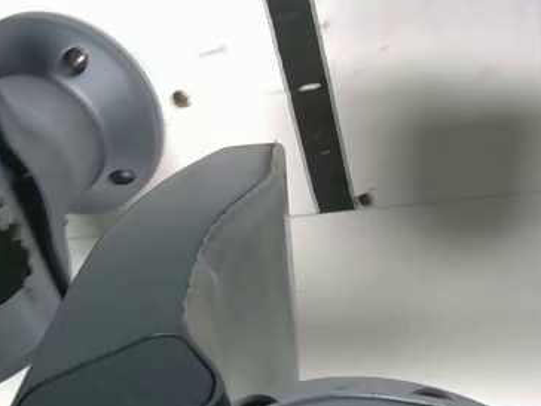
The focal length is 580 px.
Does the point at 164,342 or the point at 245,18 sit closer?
the point at 164,342

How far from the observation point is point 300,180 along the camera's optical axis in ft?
0.962

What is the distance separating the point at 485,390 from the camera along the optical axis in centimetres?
35.1

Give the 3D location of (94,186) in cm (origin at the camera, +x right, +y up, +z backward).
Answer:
(-8.9, 0.8, -29.3)

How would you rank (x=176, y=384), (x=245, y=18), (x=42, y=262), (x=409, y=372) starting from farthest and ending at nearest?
(x=409, y=372), (x=245, y=18), (x=42, y=262), (x=176, y=384)

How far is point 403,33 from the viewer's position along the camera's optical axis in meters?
0.245

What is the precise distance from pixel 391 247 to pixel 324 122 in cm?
7.9

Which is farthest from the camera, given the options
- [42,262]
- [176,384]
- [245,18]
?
[245,18]

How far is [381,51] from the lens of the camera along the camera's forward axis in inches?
9.89

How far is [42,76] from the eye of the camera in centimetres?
26.3

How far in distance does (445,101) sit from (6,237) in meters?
0.189

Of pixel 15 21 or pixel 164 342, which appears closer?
pixel 164 342

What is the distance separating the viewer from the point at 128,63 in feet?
0.881

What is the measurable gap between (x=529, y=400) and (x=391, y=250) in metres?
0.142

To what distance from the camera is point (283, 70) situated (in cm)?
26.3

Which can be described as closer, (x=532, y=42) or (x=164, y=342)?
(x=164, y=342)

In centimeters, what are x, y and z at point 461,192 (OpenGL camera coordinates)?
(9.3, 0.5, -28.1)

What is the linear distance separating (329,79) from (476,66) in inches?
2.51

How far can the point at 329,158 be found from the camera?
0.284 metres

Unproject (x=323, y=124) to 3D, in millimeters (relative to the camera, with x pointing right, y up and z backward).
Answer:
(25, 37, -274)

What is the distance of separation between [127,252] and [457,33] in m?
0.198

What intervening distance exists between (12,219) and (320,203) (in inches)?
5.82

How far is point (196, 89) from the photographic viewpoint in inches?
10.85
